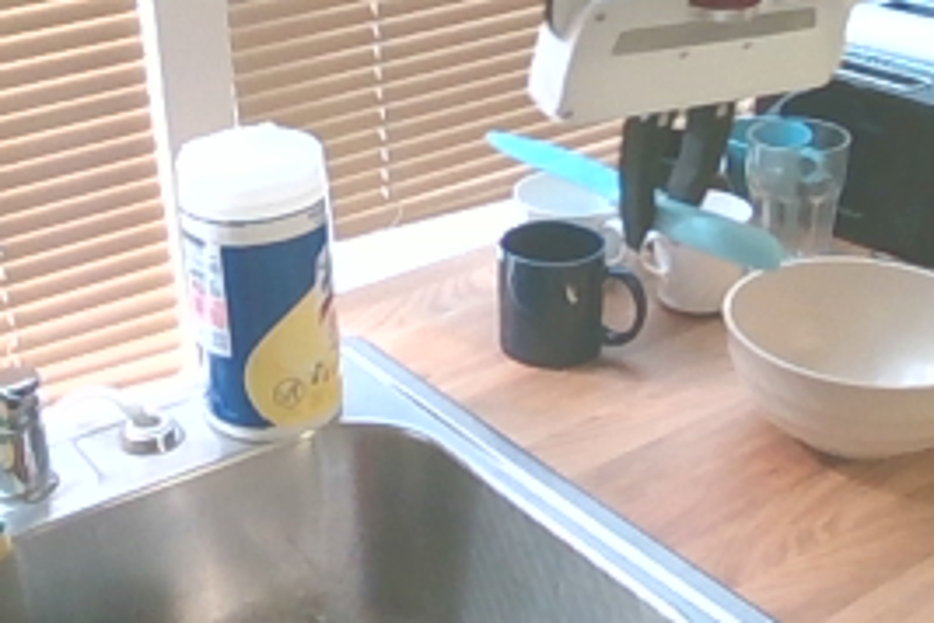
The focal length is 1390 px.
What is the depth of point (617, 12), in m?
0.74
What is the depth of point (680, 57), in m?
0.77
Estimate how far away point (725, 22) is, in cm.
77.9
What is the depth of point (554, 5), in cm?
74.1
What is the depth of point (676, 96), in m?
0.79
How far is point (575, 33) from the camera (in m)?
0.74
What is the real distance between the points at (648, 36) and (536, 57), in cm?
6.2
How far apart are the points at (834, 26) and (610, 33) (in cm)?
15.5
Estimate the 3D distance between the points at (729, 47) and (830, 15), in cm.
6.9
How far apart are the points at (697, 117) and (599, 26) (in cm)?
11.3
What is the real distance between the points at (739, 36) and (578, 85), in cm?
10.6
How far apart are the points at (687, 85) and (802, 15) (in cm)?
8.3
